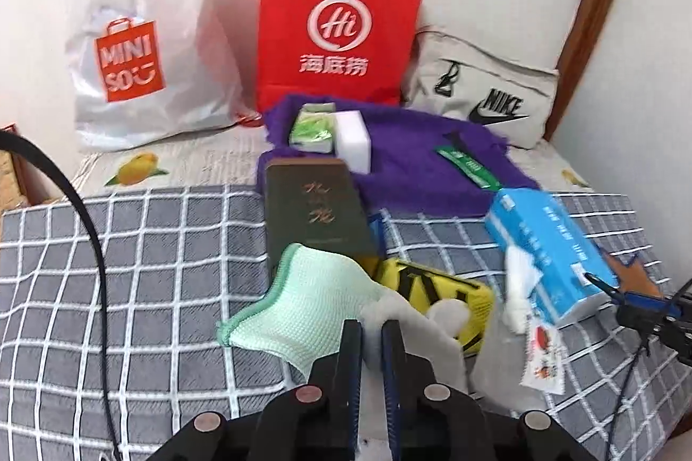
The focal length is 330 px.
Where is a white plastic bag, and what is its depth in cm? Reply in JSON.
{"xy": [151, 63], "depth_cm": 26.4}
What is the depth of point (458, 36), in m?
0.446
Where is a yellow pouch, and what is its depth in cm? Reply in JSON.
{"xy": [423, 286], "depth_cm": 26.7}
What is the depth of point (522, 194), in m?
0.335
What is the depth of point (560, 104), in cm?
70.1
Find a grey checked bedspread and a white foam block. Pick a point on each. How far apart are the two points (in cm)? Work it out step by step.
Grey checked bedspread: at (184, 253), depth ~ 25.7 cm
White foam block: at (352, 142), depth ~ 33.1 cm
Difference across the image ~ 18.7 cm
Depth difference = 33.1 - 25.7 = 7.4 cm
Total distance = sqrt(difference across the image**2 + depth difference**2) = sqrt(18.7**2 + 7.4**2) = 20.1 cm
